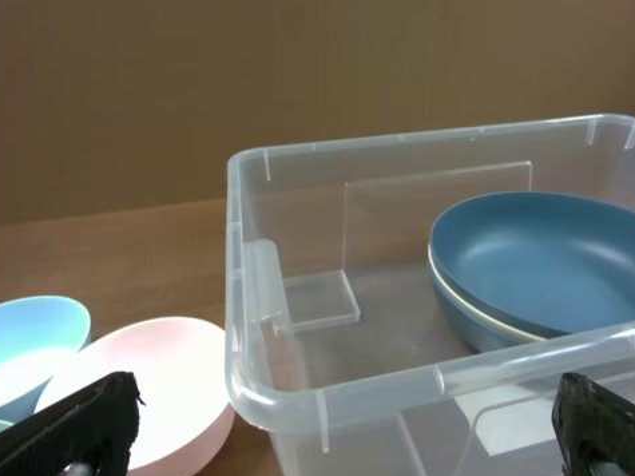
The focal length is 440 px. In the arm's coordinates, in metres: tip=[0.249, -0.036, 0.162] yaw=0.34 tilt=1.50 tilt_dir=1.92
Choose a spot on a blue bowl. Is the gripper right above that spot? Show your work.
Blue bowl: pixel (554, 265)
Going straight down, the gripper lands: below the picture
Offset right in the picture ≈ 0.180 m
Offset up in the picture ≈ 0.262 m
Picture right, in the arm's axes = (cos(yaw), sin(yaw)) = (cos(0.34), sin(0.34)) = (0.943, 0.333)
Picture up, in the arm's axes = (-sin(yaw), cos(yaw)) = (-0.333, 0.943)
Move = offset right * picture right + offset up * picture up = 0.180 * (0.943, 0.333) + 0.262 * (-0.333, 0.943) = (0.082, 0.307) m
Target = tip + move = (0.249, -0.036) + (0.082, 0.307) = (0.331, 0.271) m
Distance to move = sqrt(0.082^2 + 0.307^2) = 0.318 m
Lined up (within 0.02 m)? 0.318 >= 0.02, so no
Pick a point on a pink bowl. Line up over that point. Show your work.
Pink bowl: pixel (165, 348)
Going straight down, the gripper lands: below the picture
Offset right in the picture ≈ -0.138 m
Offset up in the picture ≈ 0.165 m
Picture right, in the arm's axes = (cos(yaw), sin(yaw)) = (cos(0.34), sin(0.34)) = (0.943, 0.333)
Picture up, in the arm's axes = (-sin(yaw), cos(yaw)) = (-0.333, 0.943)
Move = offset right * picture right + offset up * picture up = -0.138 * (0.943, 0.333) + 0.165 * (-0.333, 0.943) = (-0.185, 0.110) m
Target = tip + move = (0.249, -0.036) + (-0.185, 0.110) = (0.064, 0.074) m
Distance to move = sqrt((-0.185)^2 + 0.110^2) = 0.215 m
Lined up already (within 0.02 m)? 0.215 >= 0.02, so no
